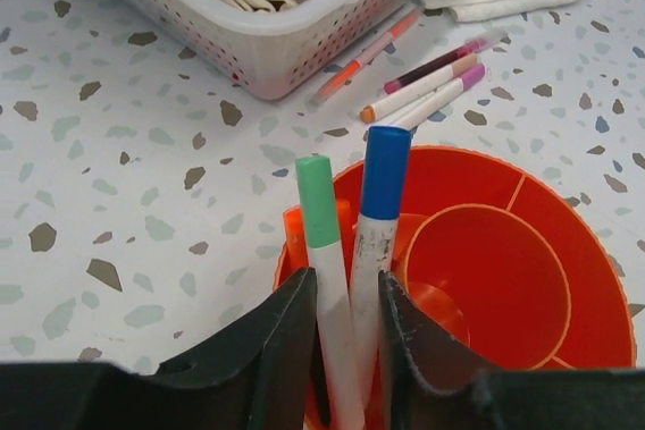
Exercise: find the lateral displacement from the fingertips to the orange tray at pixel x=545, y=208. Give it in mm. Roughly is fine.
92 mm right
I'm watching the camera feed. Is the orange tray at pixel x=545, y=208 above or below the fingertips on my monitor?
above
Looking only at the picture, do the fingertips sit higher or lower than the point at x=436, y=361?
higher
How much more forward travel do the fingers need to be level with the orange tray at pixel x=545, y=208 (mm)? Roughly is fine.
59 mm
